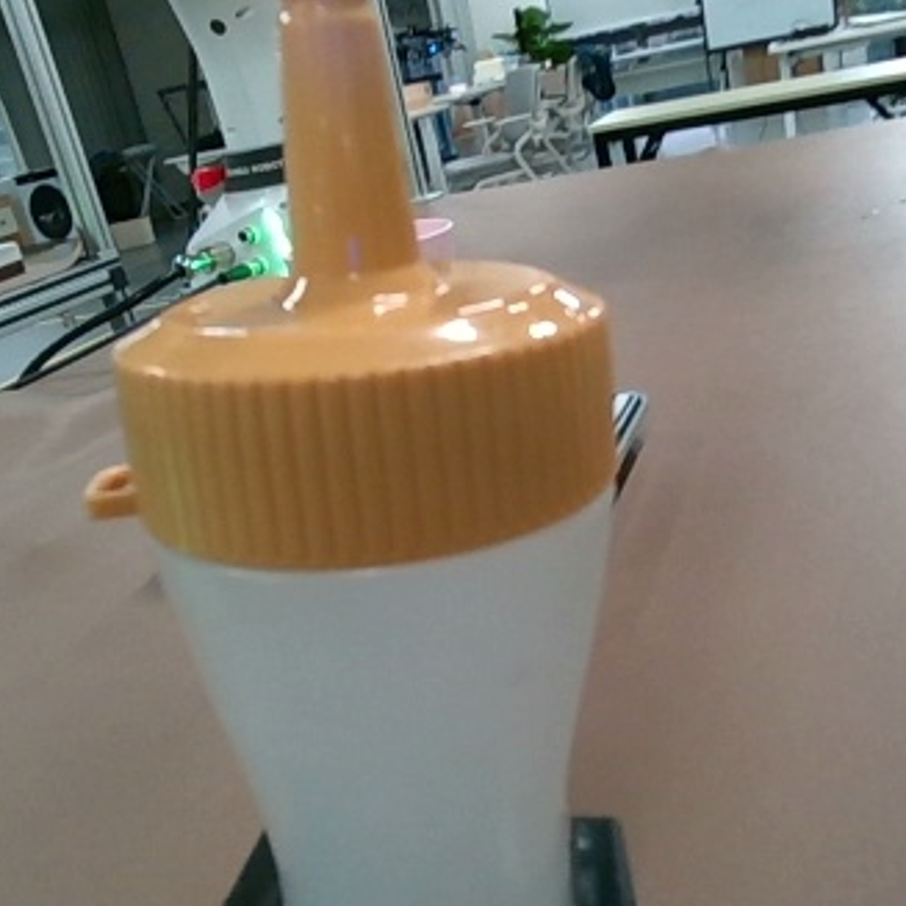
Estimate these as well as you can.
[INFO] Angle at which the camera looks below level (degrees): 19
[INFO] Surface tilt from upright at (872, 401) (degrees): 90
